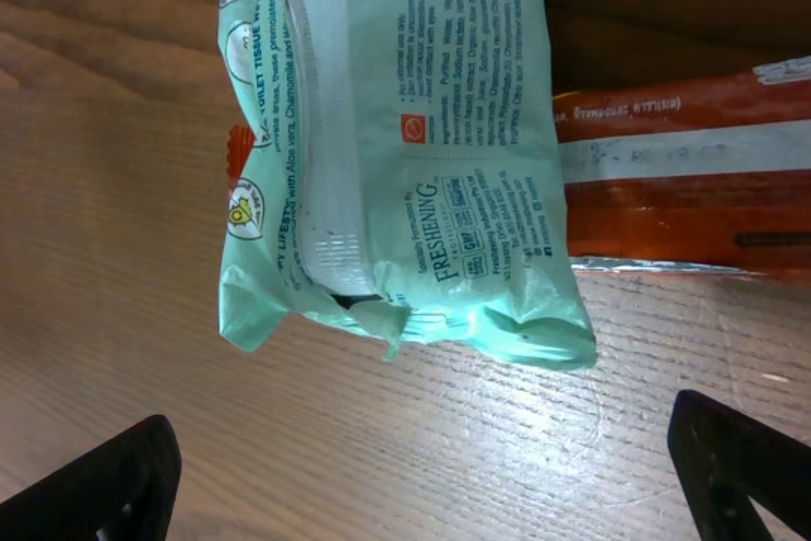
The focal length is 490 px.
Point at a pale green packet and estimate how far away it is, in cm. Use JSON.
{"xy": [395, 241], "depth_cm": 8.6}
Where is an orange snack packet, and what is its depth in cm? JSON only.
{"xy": [730, 170], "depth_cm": 9.4}
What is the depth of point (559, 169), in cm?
9.8
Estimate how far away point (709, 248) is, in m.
0.097
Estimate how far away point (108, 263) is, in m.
0.216
